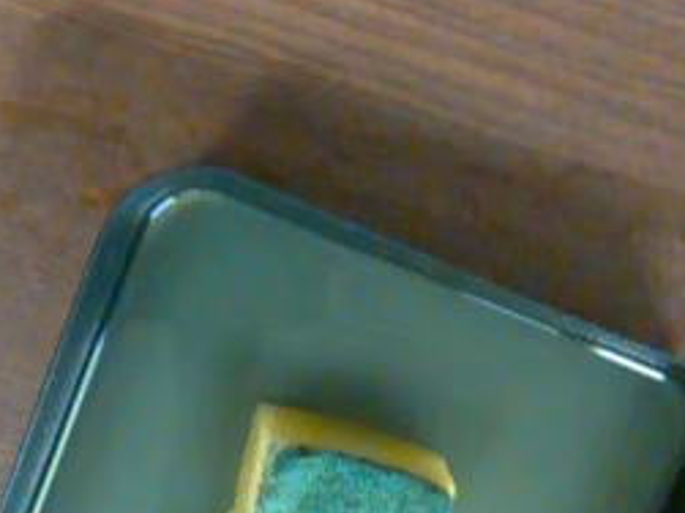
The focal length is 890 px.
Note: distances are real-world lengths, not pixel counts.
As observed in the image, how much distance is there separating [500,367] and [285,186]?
0.082 metres

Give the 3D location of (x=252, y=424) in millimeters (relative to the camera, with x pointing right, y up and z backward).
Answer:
(-27, -49, -258)

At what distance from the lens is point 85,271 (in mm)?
243

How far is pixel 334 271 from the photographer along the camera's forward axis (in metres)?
0.255

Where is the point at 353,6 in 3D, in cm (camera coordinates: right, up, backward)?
(0.2, 6.8, -24.8)

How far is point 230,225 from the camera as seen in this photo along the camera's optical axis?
0.250 metres

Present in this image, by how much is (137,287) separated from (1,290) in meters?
0.039

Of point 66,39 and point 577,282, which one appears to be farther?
point 577,282

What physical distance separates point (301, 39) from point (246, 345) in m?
0.087

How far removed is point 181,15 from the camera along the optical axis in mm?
242

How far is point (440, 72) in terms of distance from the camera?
25.3 cm

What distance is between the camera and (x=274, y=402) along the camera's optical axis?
0.259m

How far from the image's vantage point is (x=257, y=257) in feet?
0.827

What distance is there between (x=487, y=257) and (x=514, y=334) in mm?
24

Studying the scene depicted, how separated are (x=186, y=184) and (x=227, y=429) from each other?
0.241 ft

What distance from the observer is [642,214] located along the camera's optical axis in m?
0.266

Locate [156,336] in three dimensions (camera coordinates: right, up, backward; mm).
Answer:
(-54, -23, -253)

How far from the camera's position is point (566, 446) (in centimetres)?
27.1

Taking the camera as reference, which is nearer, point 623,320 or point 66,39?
point 66,39

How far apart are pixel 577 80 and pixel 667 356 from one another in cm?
8.0
